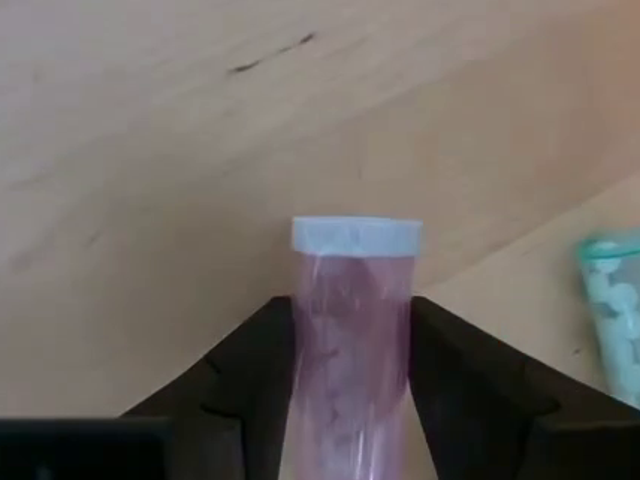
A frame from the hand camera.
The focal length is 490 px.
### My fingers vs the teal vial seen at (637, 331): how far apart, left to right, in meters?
Right: 0.079 meters.

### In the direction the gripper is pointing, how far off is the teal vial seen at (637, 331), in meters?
0.014 meters.

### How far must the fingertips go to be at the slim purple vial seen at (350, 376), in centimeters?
1.4 centimeters.

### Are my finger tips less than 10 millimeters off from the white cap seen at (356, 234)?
No.

